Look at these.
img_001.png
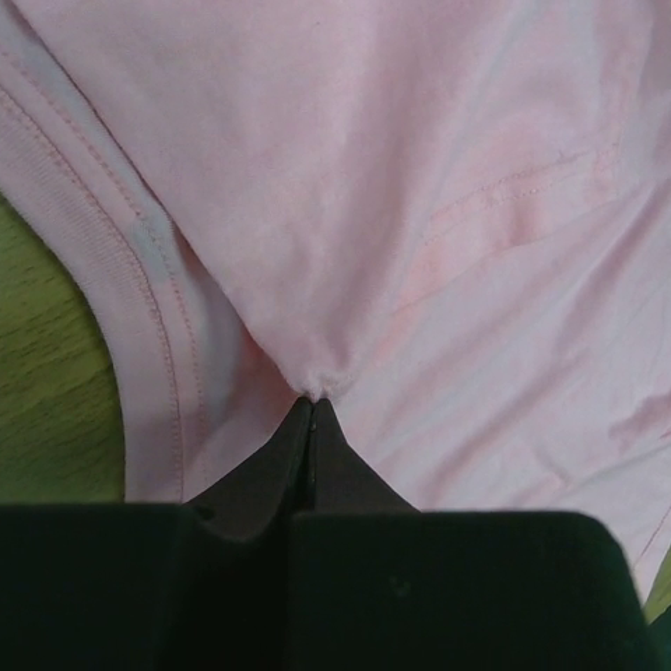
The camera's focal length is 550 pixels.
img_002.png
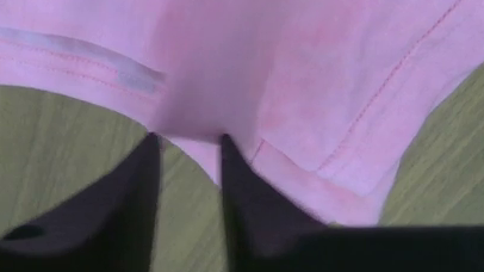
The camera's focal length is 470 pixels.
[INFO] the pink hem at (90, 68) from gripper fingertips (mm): 70
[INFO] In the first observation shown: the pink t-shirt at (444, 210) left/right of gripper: right
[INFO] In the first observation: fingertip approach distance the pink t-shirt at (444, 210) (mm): 66
